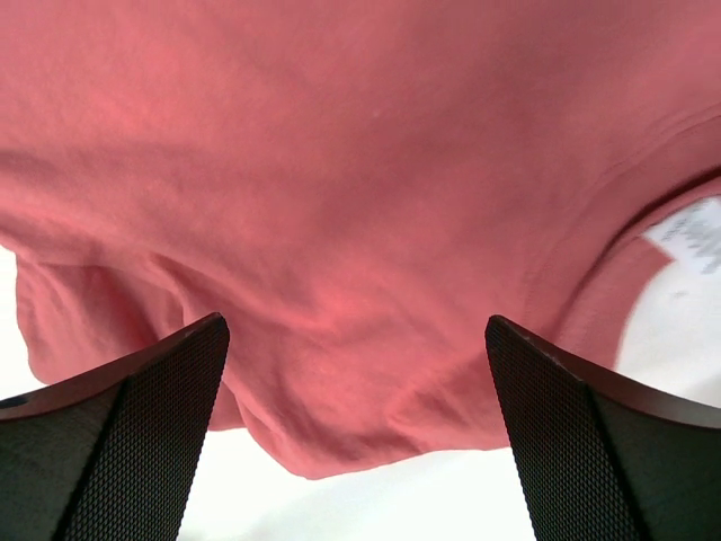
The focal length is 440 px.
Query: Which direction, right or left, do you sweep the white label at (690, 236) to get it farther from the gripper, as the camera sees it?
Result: right
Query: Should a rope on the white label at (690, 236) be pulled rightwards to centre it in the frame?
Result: no
